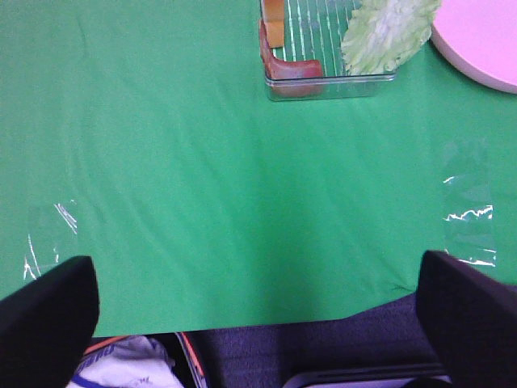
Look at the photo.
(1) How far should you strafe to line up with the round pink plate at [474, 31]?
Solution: Right: 241mm.
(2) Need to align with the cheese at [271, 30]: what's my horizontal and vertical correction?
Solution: Right: 20mm / up: 67mm.
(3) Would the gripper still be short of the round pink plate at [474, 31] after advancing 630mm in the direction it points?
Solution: No.
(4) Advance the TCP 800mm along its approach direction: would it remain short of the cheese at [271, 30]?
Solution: No.
